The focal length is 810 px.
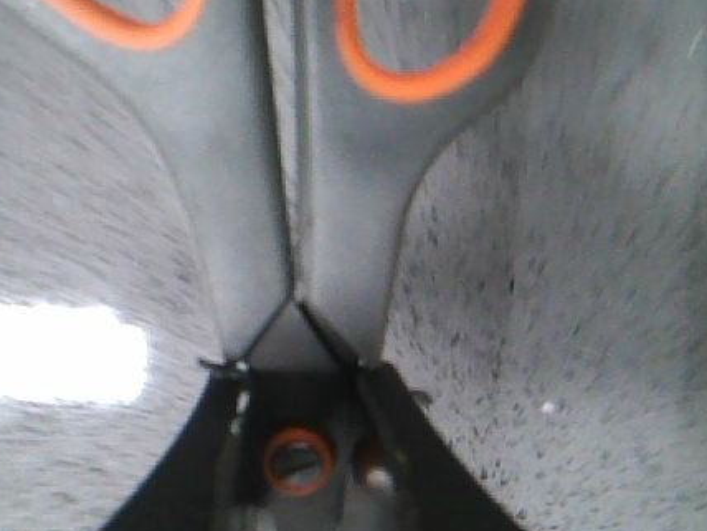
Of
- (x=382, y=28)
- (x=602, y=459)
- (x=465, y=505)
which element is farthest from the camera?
(x=602, y=459)

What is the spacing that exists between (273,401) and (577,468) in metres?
0.152

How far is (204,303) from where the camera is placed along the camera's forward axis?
0.729ft

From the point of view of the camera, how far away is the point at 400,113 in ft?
0.313

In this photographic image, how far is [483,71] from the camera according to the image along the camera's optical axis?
9.5 centimetres

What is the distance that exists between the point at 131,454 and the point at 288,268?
0.143 metres

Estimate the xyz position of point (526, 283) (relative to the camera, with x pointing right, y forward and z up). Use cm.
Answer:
(4.8, 22.9, -0.5)

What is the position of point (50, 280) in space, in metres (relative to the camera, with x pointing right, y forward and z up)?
(-0.083, 0.218, -0.004)

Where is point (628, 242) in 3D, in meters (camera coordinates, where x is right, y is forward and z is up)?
(0.076, 0.231, 0.007)

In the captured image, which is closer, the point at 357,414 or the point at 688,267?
the point at 357,414

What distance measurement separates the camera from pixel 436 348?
229mm

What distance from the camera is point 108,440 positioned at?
0.224 meters

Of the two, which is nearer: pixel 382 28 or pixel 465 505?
pixel 465 505

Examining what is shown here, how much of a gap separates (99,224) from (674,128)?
0.160 m

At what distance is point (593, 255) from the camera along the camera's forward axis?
0.230 meters

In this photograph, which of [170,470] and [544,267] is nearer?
[170,470]

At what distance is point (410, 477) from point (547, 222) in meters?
0.153

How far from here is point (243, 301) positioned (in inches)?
4.09

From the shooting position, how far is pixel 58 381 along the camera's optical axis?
0.726 ft

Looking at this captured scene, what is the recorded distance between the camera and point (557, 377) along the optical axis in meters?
0.233

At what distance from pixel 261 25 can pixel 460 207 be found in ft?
0.459

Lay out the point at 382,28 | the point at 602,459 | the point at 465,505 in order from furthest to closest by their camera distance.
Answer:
the point at 602,459
the point at 382,28
the point at 465,505

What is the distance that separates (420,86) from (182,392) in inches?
5.98
